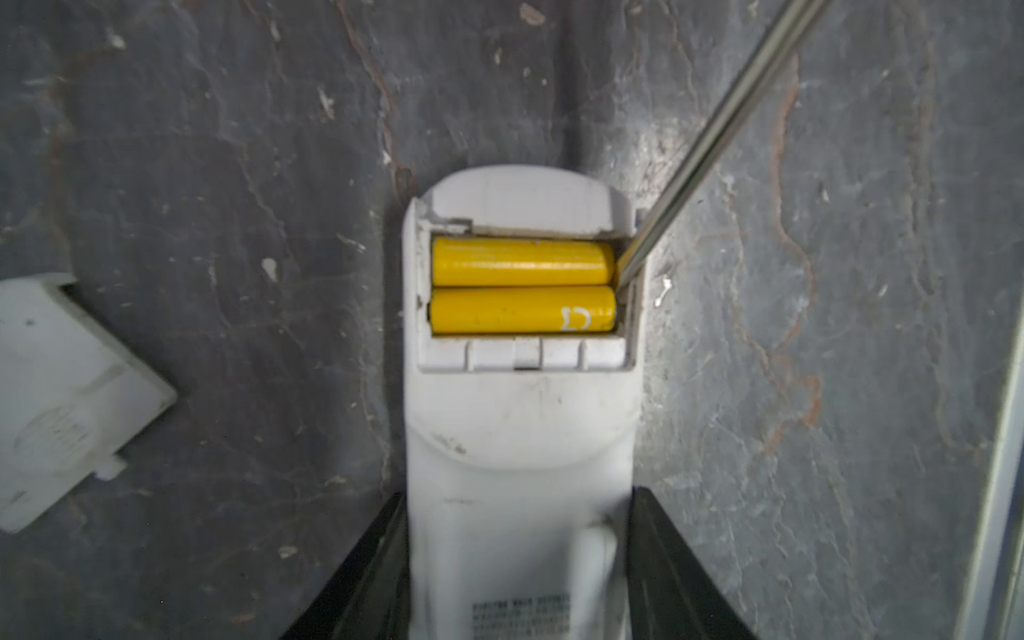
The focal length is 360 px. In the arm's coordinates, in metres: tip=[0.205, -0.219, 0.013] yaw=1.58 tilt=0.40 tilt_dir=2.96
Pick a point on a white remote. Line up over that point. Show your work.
White remote: at (521, 433)
Spot straight below the gripper: (515, 516)
Error right in the picture ~ 0.000 m
Error up in the picture ~ 0.026 m
Picture right, in the arm's axes = (cos(yaw), sin(yaw)) = (cos(1.58), sin(1.58)) = (-0.009, 1.000)
Picture up, in the arm's axes = (-sin(yaw), cos(yaw)) = (-1.000, -0.009)
Move = error right * picture right + error up * picture up = 0.000 * (-0.009, 1.000) + 0.026 * (-1.000, -0.009) = (-0.026, 0.000) m
New position = tip + move = (0.205, -0.219) + (-0.026, 0.000) = (0.179, -0.219) m
Length of the move = sqrt((-0.026)**2 + 0.000**2) = 0.026 m
Lined up already (within 0.02 m)? 0.026 >= 0.02, so no
